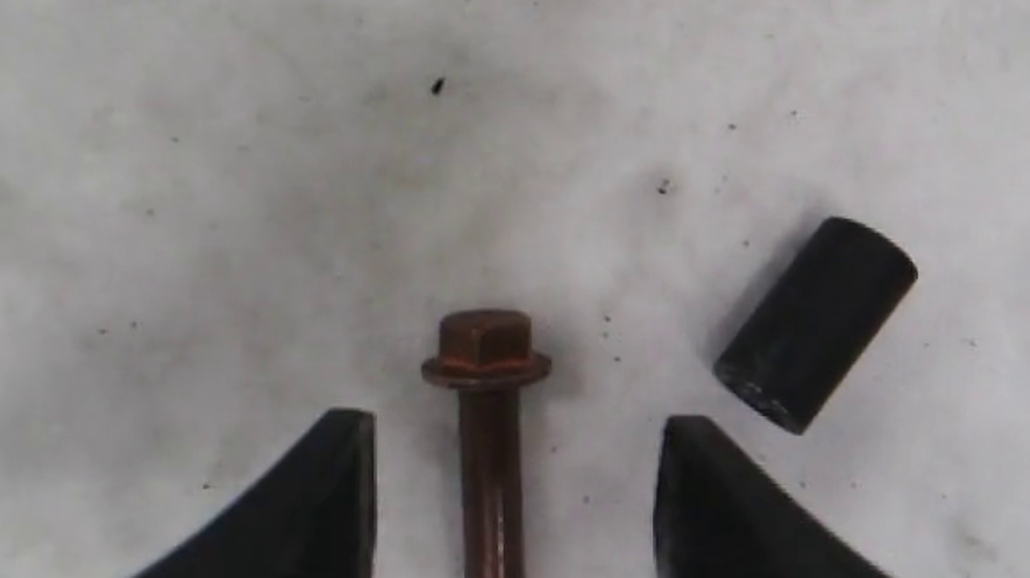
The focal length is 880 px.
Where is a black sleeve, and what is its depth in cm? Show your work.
Location: (815, 322)
Endpoints: (751, 408), (880, 233)
Apparent span = √((880 - 751)² + (408 - 233)²) = 217 px
Physical span ≈ 3.6 cm
Distance = focal length · physical span / apparent span = 880 · 3.6 / 217 = 14.6 cm
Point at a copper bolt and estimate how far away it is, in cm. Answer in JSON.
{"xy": [486, 509], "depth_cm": 13.9}
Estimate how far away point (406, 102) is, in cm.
14.1
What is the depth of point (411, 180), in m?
0.141
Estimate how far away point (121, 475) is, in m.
0.132
